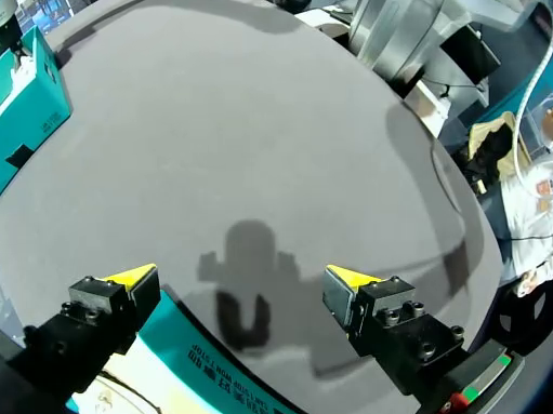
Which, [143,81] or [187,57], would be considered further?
[187,57]

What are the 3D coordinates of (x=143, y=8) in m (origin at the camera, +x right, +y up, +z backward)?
(-0.383, 0.593, -0.397)

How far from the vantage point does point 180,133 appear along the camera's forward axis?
335mm

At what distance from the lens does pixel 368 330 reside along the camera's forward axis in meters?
0.074

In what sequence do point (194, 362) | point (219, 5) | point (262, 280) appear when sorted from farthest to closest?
point (219, 5) → point (262, 280) → point (194, 362)

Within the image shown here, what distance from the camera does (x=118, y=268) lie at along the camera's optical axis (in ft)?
0.892

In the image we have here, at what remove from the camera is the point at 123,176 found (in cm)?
30.2

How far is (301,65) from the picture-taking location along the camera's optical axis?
0.412 metres

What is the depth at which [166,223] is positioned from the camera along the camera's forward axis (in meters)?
0.302

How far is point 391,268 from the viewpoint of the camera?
348 millimetres

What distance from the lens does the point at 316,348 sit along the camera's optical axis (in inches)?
11.79

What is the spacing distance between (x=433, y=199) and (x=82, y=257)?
2.140ft

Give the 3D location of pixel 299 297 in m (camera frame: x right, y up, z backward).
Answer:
(0.035, -0.132, -0.313)

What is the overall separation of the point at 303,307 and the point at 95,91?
565 mm

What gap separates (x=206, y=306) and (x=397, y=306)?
275mm

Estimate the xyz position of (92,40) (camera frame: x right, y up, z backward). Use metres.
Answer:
(-0.498, 0.455, -0.345)

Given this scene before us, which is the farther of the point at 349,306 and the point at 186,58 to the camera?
the point at 186,58

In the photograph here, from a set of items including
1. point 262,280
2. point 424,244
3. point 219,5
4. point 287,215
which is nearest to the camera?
point 262,280

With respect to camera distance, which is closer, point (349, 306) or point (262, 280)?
point (349, 306)

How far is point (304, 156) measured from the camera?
36.3 centimetres

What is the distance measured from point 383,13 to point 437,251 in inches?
27.25

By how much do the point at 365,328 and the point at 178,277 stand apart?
10.93 inches

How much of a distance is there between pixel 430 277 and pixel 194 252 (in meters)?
0.426
